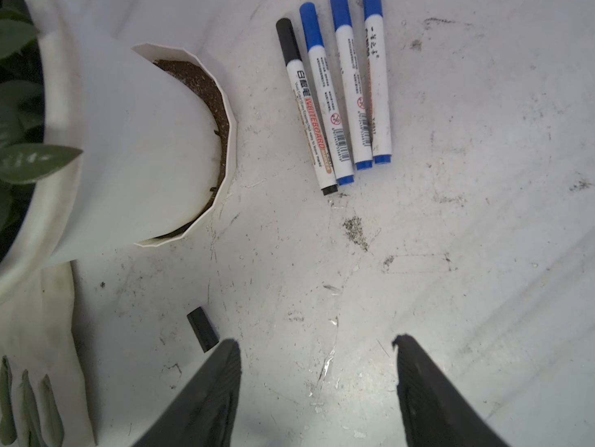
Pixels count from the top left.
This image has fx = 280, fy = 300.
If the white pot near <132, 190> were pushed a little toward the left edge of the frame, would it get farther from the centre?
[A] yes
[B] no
[A] yes
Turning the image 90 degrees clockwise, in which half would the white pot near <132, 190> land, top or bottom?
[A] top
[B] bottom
[A] top
